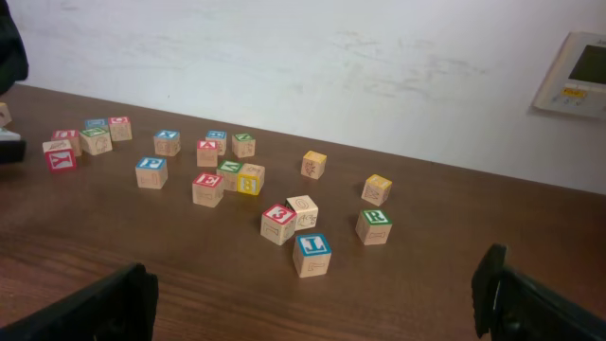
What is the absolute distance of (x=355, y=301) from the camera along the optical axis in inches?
11.74

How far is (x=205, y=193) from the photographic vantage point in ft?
1.265

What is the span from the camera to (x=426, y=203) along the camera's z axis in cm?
47.6

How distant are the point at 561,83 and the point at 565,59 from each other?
39mm

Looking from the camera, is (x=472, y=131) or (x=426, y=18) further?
(x=472, y=131)

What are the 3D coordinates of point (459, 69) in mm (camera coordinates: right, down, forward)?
(273, -172, 522)

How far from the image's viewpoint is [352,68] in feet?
1.808

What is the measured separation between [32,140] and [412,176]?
622 millimetres

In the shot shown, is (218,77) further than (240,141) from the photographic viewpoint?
Yes

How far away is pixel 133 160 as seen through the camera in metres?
0.463

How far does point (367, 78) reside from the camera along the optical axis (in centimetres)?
55.5

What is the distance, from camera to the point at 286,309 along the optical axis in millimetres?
280

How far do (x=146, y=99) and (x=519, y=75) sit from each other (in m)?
0.707

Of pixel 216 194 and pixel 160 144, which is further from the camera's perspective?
pixel 160 144

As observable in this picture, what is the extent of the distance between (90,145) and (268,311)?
37.2 centimetres

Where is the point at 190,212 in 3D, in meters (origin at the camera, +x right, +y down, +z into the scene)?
(-0.136, 0.053, 0.380)

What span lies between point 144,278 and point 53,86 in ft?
2.589

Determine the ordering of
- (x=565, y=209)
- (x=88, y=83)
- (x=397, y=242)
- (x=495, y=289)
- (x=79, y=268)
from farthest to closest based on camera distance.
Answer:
(x=88, y=83) > (x=565, y=209) > (x=397, y=242) > (x=79, y=268) > (x=495, y=289)

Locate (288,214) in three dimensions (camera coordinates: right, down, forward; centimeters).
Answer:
(-1.4, 5.1, 35.3)

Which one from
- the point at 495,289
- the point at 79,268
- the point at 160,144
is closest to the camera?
the point at 495,289

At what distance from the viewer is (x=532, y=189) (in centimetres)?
56.9

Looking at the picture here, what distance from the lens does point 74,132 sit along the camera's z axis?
450mm

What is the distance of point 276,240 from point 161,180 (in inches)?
7.20
